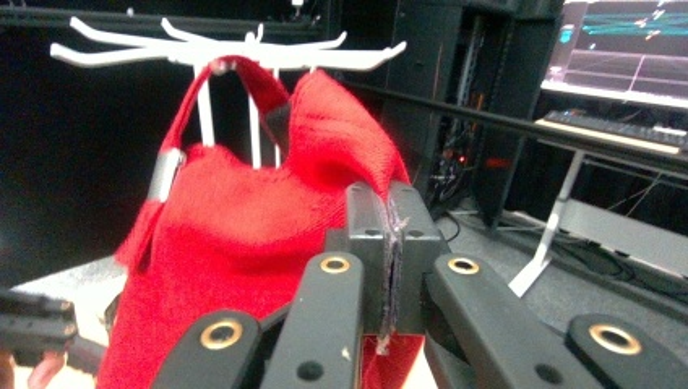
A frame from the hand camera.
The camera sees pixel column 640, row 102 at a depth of 1.3m.
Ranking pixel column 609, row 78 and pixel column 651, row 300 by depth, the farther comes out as pixel column 651, row 300.
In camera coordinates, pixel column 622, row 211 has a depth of 1.7m.
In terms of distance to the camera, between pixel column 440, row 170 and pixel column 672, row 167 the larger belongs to pixel column 440, row 170.
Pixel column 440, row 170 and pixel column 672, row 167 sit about 1.1m from each other.
